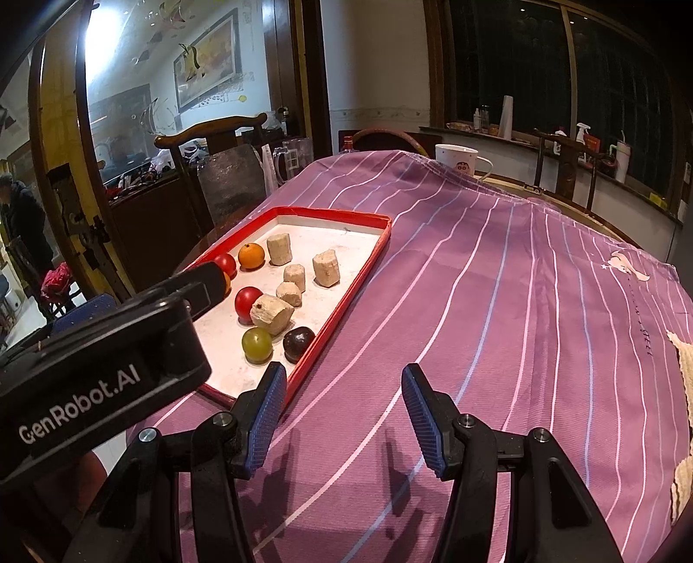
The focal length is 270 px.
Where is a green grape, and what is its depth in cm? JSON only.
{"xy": [256, 343], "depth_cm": 20.3}
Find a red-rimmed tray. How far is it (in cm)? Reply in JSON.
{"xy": [359, 237], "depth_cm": 36.7}
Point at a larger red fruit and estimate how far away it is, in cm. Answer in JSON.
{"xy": [244, 302], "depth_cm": 23.5}
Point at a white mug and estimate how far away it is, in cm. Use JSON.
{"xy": [458, 157], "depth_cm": 48.4}
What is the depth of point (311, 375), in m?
0.20
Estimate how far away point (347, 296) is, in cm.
22.9
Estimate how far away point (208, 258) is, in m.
0.32
